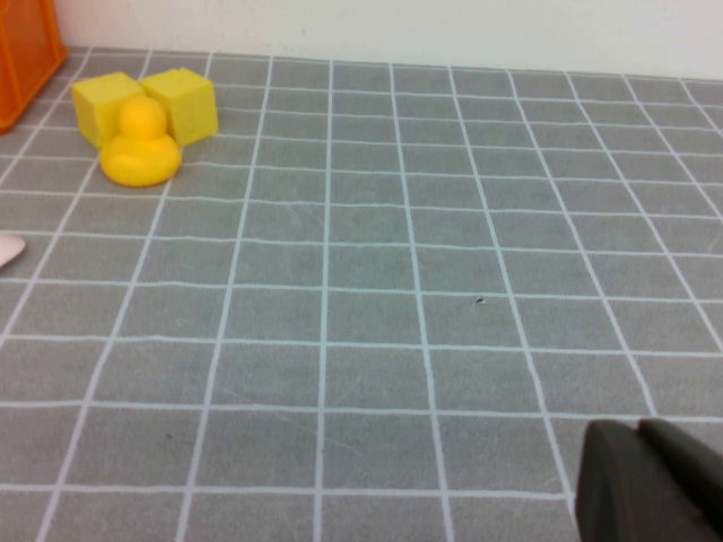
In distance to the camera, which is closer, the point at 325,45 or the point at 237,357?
the point at 237,357

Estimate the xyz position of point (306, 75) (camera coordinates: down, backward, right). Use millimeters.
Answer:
(-166, -542, -41)

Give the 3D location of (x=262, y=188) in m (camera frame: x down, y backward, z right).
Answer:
(-0.060, -0.422, -0.059)

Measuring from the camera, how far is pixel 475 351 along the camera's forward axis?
334mm

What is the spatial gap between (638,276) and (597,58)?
0.275m

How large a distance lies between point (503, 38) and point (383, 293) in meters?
0.313

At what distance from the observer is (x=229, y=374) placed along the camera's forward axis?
31.0 cm

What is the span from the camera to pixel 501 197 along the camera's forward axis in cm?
43.9

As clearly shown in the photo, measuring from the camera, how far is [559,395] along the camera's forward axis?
31.8cm

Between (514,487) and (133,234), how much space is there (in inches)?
9.34

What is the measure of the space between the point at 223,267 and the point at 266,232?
3.9 centimetres

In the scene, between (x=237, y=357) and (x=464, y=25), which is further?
(x=464, y=25)

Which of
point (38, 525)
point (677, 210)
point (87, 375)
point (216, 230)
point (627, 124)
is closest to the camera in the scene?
point (38, 525)

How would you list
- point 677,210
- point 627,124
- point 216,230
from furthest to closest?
point 627,124
point 677,210
point 216,230

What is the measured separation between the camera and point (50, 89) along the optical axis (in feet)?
1.594

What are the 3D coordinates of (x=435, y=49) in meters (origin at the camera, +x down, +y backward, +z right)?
(-0.196, -0.570, 0.063)

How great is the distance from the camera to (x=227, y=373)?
1.015ft

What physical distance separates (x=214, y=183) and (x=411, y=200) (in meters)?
0.122

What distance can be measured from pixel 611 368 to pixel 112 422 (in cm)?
23.0

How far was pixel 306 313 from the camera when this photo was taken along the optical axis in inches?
13.51

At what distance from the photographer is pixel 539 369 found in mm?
329

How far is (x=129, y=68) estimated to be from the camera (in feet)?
1.717

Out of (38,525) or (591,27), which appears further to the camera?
(591,27)
